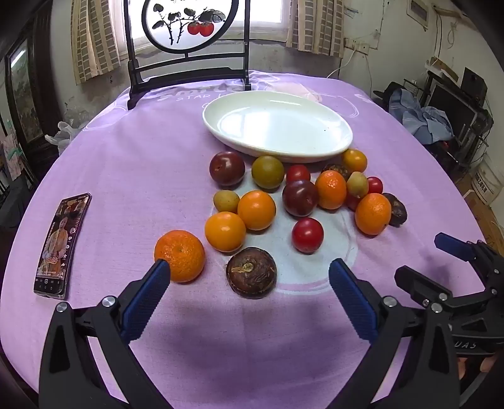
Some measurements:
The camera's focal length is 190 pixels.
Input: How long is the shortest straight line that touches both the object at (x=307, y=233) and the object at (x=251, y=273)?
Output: 29 mm
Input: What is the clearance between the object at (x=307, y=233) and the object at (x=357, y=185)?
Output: 54 mm
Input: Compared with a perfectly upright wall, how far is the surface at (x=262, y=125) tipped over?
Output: 88 deg
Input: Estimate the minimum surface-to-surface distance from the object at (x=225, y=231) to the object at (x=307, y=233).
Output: 43 mm
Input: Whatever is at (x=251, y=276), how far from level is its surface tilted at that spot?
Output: 12 deg
